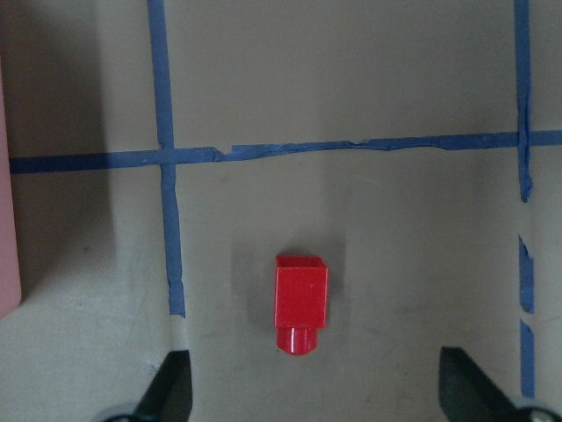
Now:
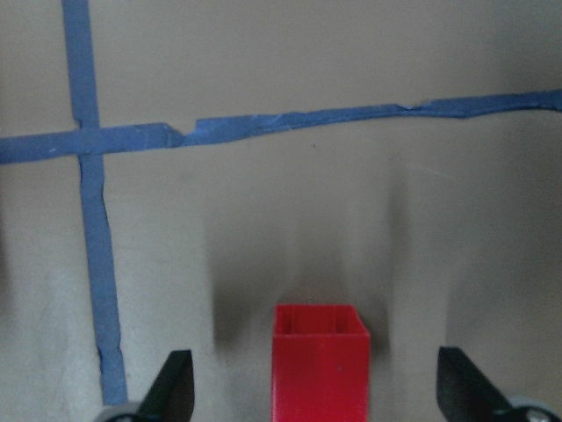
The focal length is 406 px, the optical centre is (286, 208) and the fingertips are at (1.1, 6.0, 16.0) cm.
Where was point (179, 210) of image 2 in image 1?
[220, 199]
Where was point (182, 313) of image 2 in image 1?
[219, 259]
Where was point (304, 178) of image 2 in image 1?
[294, 182]
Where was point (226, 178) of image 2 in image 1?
[249, 181]
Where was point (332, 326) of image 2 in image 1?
[308, 265]
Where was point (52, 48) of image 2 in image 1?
[146, 99]
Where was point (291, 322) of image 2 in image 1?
[284, 265]
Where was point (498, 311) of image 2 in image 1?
[406, 261]
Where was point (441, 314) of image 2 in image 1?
[371, 262]
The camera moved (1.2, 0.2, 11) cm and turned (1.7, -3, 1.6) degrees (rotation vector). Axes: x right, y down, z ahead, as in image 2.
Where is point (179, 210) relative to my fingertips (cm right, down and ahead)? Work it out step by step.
Same point in image 1: (220, 199)
Lens distortion: small
With the camera's turn undone = (220, 199) rotated by (-1.7, 3, -1.6) degrees = (242, 213)
Parallax in x = 242 - 179 = 63 px
Pixels from centre = 242 - 286 = -44 px
Depth = (focal length * move right - pixels from centre * move ahead) / parallax = (406 * 1.2 - (-44) * 11) / 63 = (487.2 - (-484)) / 63 = 971.2 / 63 = 15.4 cm
Right of the camera = (x - centre x) * depth / focal length = (179 - 286) * 15.4 / 406 = -4.1 cm
Down from the camera = (y - centre y) * depth / focal length = (210 - 208) * 15.4 / 406 = 0.1 cm
From the fingertips = (right, down, depth) - fingertips = (-4.1, 0.1, 15.4) - (1.1, 6.0, 16.0) = (-5.2, -5.9, -0.6) cm
Between the fingers? no
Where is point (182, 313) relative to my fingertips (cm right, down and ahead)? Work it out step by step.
Same point in image 1: (219, 259)
Lens distortion: small
With the camera's turn undone = (219, 259) rotated by (-1.7, 3, -1.6) degrees = (242, 272)
Parallax in x = 242 - 182 = 60 px
Pixels from centre = 242 - 286 = -44 px
Depth = (focal length * move right - pixels from centre * move ahead) / parallax = (406 * 1.2 - (-44) * 11) / 60 = (487.2 - (-484)) / 60 = 971.2 / 60 = 16.2 cm
Right of the camera = (x - centre x) * depth / focal length = (182 - 286) * 16.2 / 406 = -4.1 cm
Down from the camera = (y - centre y) * depth / focal length = (313 - 208) * 16.2 / 406 = 4.2 cm
From the fingertips = (right, down, depth) - fingertips = (-4.1, 4.2, 16.2) - (1.1, 6.0, 16.0) = (-5.2, -1.8, 0.2) cm
Between the fingers? no
